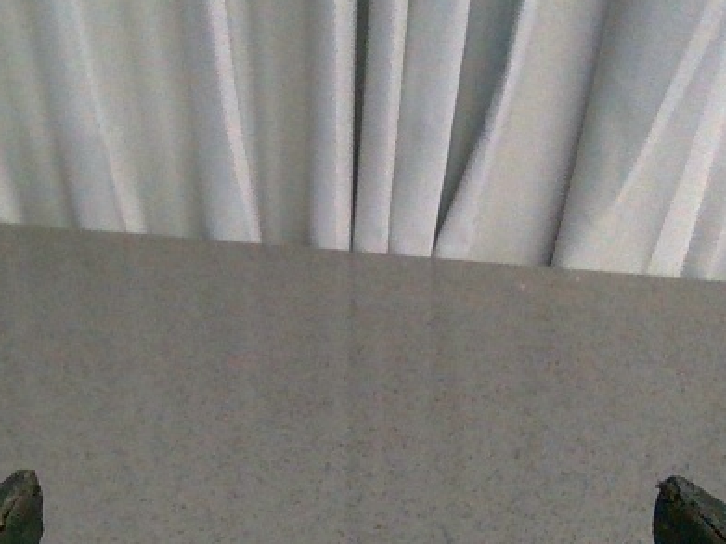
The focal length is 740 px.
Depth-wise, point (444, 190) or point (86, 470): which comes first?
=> point (86, 470)
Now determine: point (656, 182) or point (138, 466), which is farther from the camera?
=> point (656, 182)
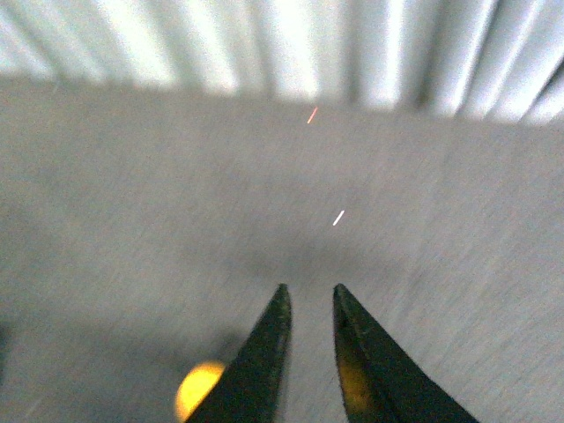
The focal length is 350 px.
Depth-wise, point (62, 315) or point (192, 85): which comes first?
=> point (62, 315)
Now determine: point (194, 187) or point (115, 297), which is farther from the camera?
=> point (194, 187)
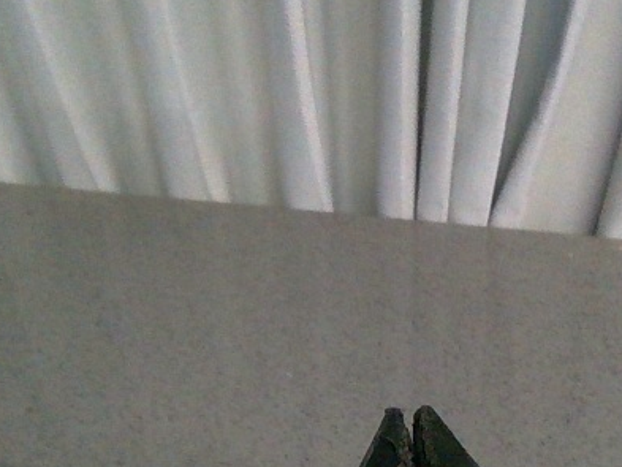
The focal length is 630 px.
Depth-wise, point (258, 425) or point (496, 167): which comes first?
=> point (258, 425)
